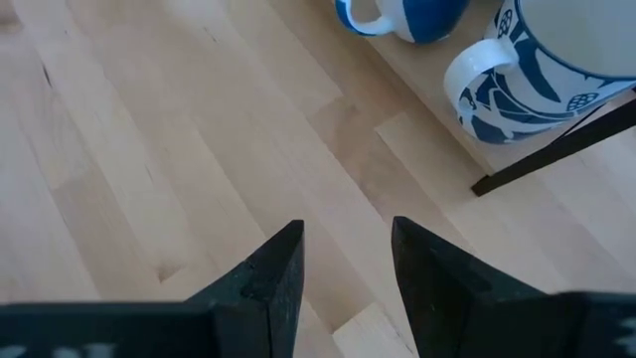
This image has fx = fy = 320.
[INFO] the mug at (551, 65) alignment move from the tool axis: 10.7cm right / 5.3cm up.
[INFO] the handle at (491, 54) sideways correction: 8.3cm right.
[INFO] the handle at (491, 54) above/below tool axis (wrist cam): 5.9cm up.
